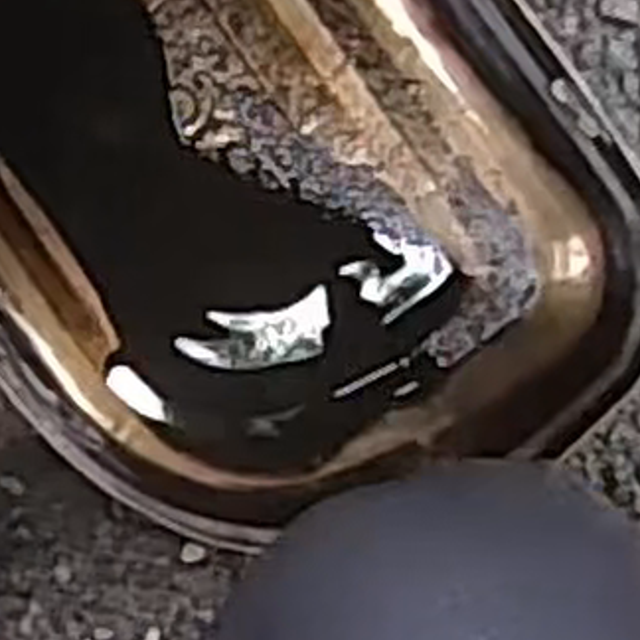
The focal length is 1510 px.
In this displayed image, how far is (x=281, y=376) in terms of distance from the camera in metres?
0.685

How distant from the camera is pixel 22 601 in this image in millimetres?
661

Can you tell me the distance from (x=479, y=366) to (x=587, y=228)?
0.257 ft

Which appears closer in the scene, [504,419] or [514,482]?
[514,482]

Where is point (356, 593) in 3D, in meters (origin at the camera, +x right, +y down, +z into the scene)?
(0.010, 0.072, 0.400)

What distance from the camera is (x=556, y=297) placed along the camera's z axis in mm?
684

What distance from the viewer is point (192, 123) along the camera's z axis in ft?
2.250

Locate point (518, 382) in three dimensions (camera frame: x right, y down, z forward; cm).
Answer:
(8.8, 2.7, 67.2)

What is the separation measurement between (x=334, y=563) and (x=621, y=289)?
30.1cm

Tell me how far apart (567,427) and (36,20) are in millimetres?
297

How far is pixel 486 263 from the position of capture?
69.1 cm

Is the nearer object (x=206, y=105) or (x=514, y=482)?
(x=514, y=482)

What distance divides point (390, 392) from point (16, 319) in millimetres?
168

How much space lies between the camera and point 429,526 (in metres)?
0.410

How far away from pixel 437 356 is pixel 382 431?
44mm

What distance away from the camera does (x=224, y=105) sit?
68.7cm

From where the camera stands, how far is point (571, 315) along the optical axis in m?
0.678

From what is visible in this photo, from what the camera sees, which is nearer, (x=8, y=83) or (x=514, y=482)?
(x=514, y=482)

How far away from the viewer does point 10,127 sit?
0.669 metres

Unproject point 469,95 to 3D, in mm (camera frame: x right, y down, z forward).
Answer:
(68, -102, 687)

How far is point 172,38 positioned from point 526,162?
6.75 inches
